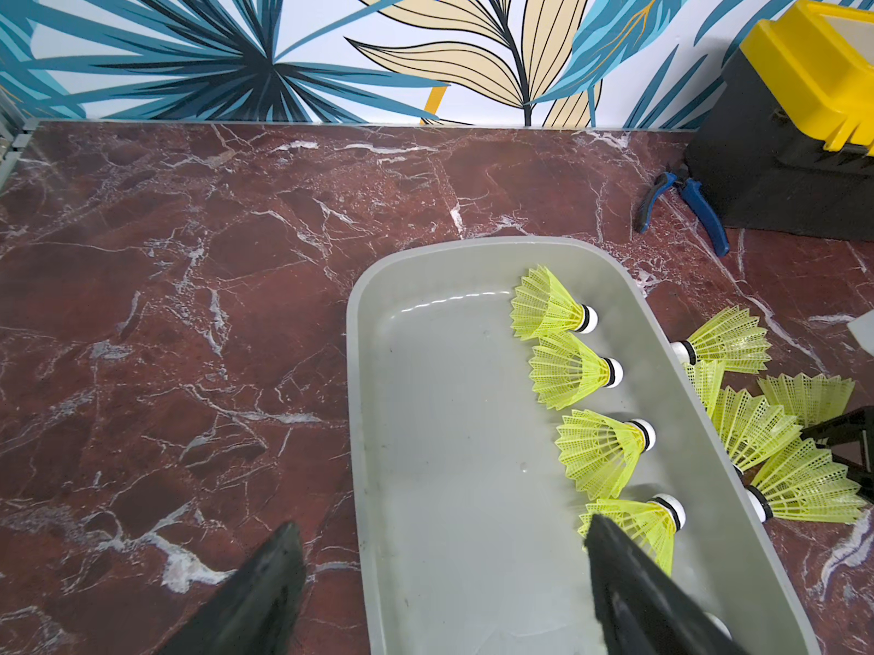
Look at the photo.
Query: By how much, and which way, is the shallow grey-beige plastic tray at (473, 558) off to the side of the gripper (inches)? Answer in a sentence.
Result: It's 0.8 in to the right.
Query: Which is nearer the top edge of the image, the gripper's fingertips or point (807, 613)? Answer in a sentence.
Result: The gripper's fingertips are closer to the top edge than point (807, 613).
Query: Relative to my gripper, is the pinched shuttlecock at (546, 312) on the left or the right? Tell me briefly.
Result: From what I can see, right.
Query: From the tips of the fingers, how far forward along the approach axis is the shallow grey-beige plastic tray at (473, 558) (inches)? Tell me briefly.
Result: 4.1 in in the pointing direction.
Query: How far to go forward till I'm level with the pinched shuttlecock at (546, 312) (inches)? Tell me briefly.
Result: Roughly 9.1 in.
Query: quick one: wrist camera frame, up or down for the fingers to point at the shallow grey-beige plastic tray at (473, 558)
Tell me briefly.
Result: Down, in the camera frame.
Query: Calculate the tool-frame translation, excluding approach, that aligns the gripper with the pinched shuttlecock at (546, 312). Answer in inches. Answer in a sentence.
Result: Move 3.5 in to the right and 1.9 in down.
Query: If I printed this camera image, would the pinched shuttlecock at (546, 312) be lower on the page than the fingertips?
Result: No.
